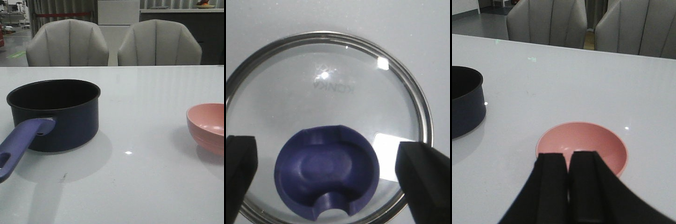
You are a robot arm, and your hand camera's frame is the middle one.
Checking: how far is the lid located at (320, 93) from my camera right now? 183 mm
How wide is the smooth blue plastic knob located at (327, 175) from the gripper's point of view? 60 mm
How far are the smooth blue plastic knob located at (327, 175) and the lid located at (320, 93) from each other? 69 mm
